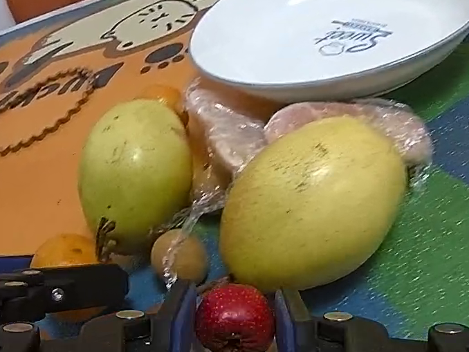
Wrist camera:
Please say whether the yellow-green fruit near (x=310, y=209) is too wide for gripper fingers that open to 160 millimeters.
A: Yes
B: No
B: No

Which side of the image should the yellow-green fruit near (x=310, y=209) move toward to become horizontally centred?
A: right
B: left
B: left

